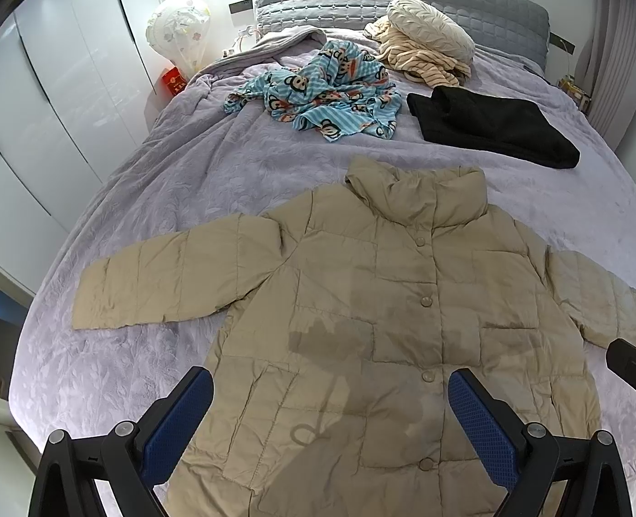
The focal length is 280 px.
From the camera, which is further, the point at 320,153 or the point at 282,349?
the point at 320,153

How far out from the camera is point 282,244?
387mm

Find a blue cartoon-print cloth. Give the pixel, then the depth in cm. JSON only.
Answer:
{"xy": [326, 95], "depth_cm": 64.0}

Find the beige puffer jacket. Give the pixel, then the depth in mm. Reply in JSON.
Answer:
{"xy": [399, 333], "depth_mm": 315}

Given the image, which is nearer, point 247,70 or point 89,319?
point 89,319

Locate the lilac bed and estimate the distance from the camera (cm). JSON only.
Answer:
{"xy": [153, 196], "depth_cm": 54.0}

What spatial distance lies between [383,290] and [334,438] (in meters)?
0.18

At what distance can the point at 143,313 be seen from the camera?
36.9 cm

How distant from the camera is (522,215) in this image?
0.42 meters

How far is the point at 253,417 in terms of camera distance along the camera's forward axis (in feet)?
0.88

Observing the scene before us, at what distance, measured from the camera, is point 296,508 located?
20.4 centimetres

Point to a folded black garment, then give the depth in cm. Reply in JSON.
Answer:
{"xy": [490, 123], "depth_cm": 53.8}

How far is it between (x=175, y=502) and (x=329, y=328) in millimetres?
302

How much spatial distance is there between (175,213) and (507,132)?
783 mm

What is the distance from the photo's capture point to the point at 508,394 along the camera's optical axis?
0.25 metres

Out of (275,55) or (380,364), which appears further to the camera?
(275,55)

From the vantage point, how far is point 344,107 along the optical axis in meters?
0.64

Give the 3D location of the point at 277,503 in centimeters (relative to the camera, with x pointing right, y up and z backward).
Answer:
(-4.6, -25.4, -20.8)

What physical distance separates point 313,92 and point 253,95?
0.22m

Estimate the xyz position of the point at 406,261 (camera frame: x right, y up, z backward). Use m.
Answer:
(0.116, -0.002, -0.357)

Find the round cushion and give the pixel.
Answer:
[431,27]

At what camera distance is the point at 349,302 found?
0.34 m
